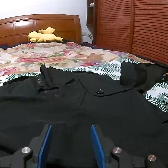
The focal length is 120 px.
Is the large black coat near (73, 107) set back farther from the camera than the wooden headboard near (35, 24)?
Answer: Nope.
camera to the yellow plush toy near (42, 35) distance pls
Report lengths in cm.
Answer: Looks like 146.2 centimetres.
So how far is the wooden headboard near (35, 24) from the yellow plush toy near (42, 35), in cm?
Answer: My estimate is 29.2 centimetres.
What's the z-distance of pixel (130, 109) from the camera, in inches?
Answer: Looks like 10.6 inches.
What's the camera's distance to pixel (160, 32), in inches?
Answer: The camera is 29.5 inches from pixel (160, 32).
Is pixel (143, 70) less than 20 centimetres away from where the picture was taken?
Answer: Nope.
